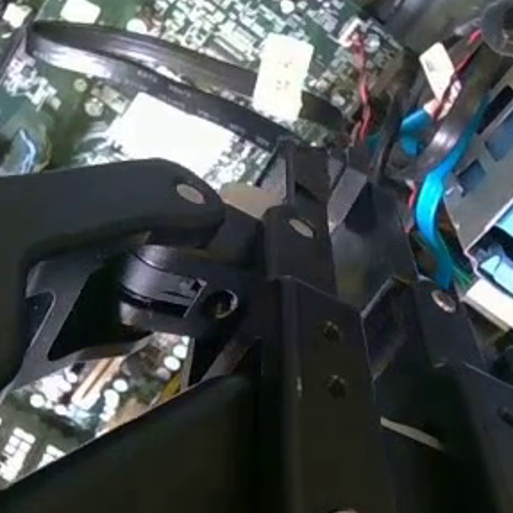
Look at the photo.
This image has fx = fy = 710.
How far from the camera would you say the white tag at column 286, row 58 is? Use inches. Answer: About 7.5in
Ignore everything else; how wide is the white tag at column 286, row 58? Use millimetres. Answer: About 12mm
